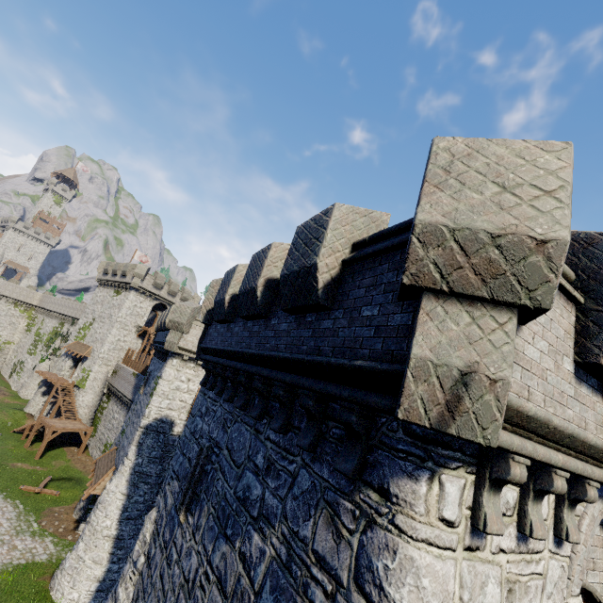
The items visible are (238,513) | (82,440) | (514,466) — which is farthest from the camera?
(82,440)

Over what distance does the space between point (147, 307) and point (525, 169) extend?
4677cm

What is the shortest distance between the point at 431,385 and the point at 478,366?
1.48 ft

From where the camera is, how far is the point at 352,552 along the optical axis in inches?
133

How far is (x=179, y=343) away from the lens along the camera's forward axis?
2002cm

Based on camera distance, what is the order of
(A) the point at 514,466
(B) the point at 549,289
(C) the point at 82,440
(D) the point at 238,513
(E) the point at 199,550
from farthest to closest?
(C) the point at 82,440 > (E) the point at 199,550 > (D) the point at 238,513 > (A) the point at 514,466 > (B) the point at 549,289

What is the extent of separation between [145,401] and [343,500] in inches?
827

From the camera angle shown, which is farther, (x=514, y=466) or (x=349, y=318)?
(x=349, y=318)

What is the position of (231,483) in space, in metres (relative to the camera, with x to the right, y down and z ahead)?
(-1.47, 3.82, 6.31)

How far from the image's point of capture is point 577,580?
4.21 metres

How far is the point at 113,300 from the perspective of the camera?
42281 mm

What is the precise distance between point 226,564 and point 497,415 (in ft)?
17.7

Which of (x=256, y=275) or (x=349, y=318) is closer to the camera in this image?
(x=349, y=318)

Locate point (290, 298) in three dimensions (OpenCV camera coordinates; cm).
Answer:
(-20, -6, 554)

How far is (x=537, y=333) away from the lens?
344 cm

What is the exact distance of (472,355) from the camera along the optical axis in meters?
2.86

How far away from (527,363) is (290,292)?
3.59 m

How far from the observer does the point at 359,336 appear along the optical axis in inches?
158

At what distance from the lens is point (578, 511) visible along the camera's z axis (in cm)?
457

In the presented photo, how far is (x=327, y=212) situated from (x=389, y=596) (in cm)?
501

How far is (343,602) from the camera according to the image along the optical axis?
3.25 metres

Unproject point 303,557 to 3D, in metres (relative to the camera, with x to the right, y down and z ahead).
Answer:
(0.03, 3.34, 3.94)

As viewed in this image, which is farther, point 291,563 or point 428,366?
point 291,563
